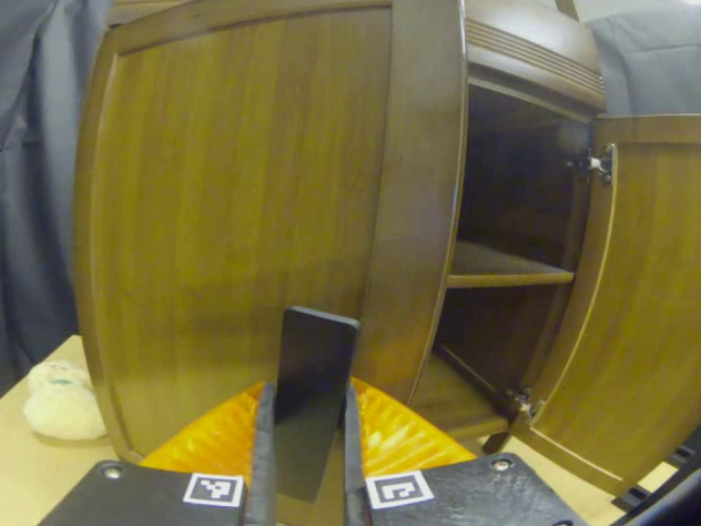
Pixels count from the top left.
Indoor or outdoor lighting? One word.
Indoor
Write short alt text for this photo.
A gripper with orange fingers holds a flat black object in front of a wooden cabinet with an open door.
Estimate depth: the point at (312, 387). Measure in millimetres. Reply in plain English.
The z-distance from the camera to the point at (312, 387) is 129 millimetres.
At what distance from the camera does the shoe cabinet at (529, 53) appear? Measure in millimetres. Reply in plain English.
In camera coordinates, the shoe cabinet at (529, 53) has a depth of 301 millimetres.
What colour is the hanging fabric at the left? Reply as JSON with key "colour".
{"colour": "grey"}
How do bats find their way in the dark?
Many bats use echolocation, making calls and listening for the echoes.
